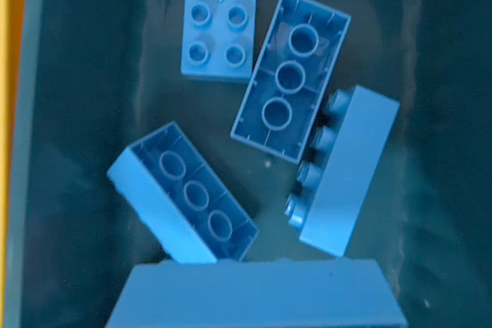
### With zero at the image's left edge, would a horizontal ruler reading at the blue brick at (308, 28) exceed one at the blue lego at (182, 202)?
Yes

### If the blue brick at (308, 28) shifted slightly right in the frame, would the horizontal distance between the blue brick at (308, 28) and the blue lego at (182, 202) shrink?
No

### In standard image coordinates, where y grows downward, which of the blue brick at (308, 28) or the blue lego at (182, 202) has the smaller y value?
The blue brick

